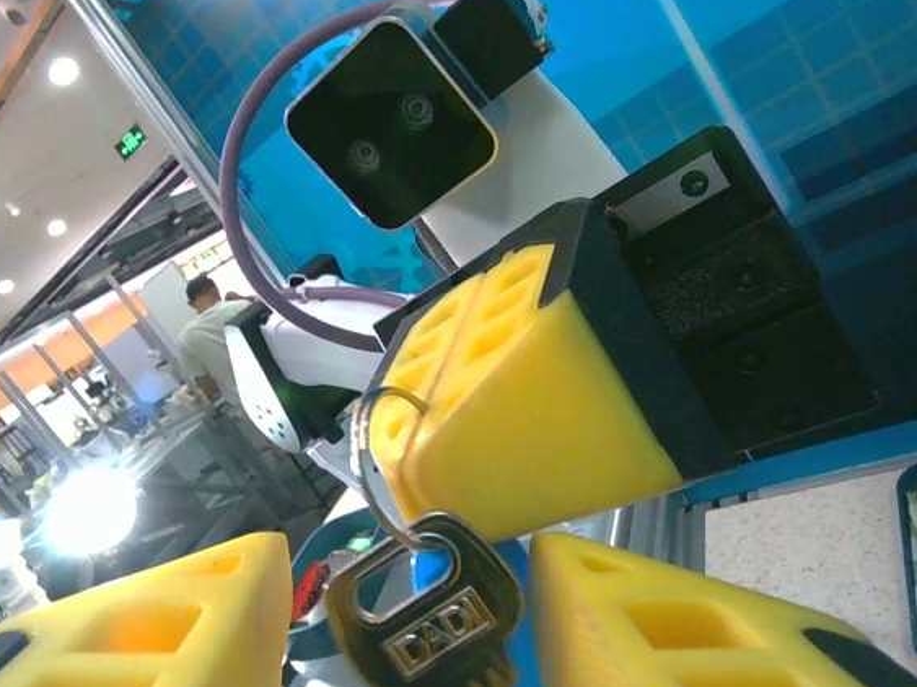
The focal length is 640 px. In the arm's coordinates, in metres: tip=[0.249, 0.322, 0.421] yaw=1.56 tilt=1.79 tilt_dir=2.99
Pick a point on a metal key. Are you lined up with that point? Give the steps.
Metal key: at (425, 632)
Going straight down, the gripper lands at: (407, 562)
Gap right in the image ≈ -0.001 m
Gap up in the image ≈ -0.008 m
Image right, in the arm's axes = (cos(yaw), sin(yaw)) = (cos(1.56), sin(1.56)) = (0.011, 1.000)
Image up, in the arm's axes = (-sin(yaw), cos(yaw)) = (-1.000, 0.011)
Move = gap right × image right + gap up × image up = -0.001 × (0.011, 1.000) + (-0.008) × (-1.000, 0.011) = (0.008, -0.001) m
Target = tip + move = (0.249, 0.322) + (0.008, -0.001) = (0.257, 0.321) m
Length of the move = √(0.008² + (-0.001)²) = 0.008 m
Lined up (within 0.02 m)? 0.008 < 0.02, so yes
